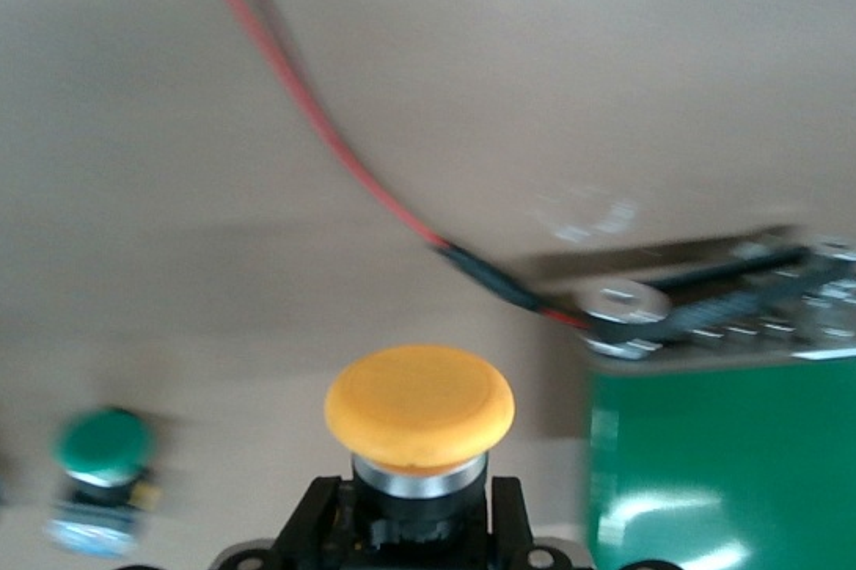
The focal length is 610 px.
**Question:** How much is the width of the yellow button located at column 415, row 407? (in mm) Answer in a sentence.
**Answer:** Edge to edge, the yellow button located at column 415, row 407 spans 41 mm.

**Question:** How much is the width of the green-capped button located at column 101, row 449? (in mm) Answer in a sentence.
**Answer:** Edge to edge, the green-capped button located at column 101, row 449 spans 41 mm.

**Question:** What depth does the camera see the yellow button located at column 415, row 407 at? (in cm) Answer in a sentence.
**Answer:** From the lens, the yellow button located at column 415, row 407 is about 13.0 cm away.

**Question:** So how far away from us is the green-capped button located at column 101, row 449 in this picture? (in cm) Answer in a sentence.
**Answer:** The distance between the lens and the green-capped button located at column 101, row 449 is 29.4 cm.

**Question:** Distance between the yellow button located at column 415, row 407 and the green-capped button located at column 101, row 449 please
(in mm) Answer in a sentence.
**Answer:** Measured point to point, the yellow button located at column 415, row 407 and the green-capped button located at column 101, row 449 are 238 mm apart.

